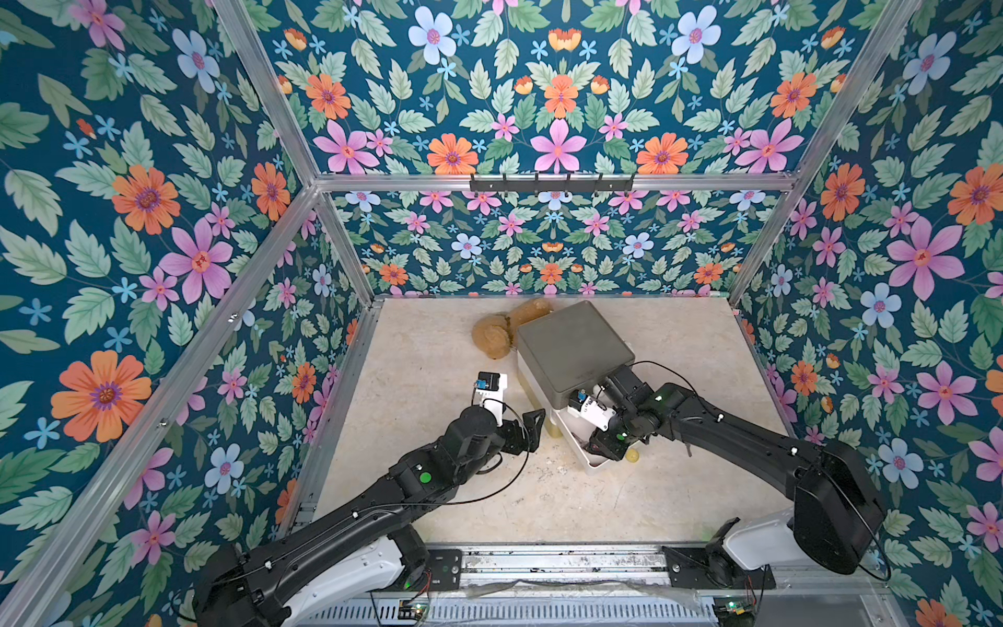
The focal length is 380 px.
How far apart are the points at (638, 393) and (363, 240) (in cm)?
88.2
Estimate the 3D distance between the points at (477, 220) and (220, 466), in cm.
78.2
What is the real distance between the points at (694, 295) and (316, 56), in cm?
116.1
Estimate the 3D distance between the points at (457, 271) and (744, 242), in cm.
86.0
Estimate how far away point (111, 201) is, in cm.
52.0
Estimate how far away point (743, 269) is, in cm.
116.8
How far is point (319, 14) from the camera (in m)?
0.706
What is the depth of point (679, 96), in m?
0.813
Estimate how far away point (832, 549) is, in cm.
43.4
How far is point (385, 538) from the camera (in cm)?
64.5
